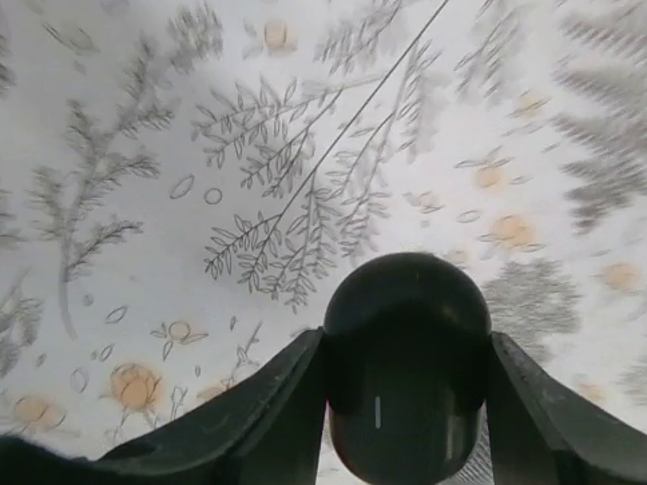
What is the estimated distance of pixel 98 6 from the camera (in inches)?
8.09

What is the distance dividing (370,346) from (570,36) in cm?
16.4

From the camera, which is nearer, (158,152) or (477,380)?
(477,380)

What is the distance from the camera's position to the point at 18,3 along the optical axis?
204mm

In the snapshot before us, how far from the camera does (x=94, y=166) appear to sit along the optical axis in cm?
21.8

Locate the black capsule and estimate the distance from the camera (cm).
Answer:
[405, 390], 12.7 cm

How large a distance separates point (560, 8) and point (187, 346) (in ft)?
0.649

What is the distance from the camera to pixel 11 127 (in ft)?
0.699

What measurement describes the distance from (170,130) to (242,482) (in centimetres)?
16.4

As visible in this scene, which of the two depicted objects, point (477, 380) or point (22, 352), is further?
point (22, 352)

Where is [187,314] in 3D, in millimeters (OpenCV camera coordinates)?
(-52, 29, 234)

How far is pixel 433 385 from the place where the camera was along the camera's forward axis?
0.126 m

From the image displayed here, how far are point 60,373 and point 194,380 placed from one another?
0.049 m

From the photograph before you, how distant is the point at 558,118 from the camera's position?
22.6 cm

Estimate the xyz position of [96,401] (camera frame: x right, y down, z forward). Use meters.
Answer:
(-0.088, 0.063, 0.240)

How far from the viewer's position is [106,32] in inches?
8.17

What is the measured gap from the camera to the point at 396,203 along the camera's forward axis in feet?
0.753

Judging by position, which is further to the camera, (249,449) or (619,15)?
(619,15)
